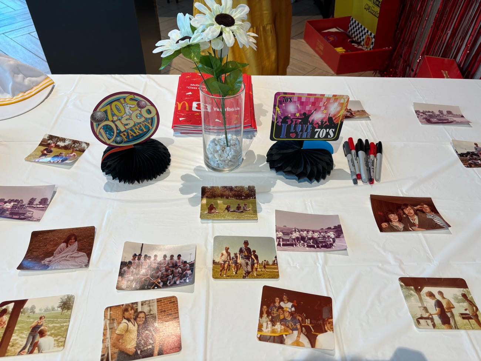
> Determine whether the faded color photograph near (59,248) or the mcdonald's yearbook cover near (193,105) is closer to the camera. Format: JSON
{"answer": "faded color photograph"}
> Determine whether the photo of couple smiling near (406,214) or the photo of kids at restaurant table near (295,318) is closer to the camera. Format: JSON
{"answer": "photo of kids at restaurant table"}
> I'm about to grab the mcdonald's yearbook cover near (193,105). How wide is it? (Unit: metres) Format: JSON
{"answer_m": 0.179}
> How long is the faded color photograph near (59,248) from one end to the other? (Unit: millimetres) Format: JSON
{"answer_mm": 138}
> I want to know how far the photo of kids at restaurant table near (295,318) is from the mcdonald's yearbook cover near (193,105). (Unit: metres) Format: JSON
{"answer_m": 0.573}
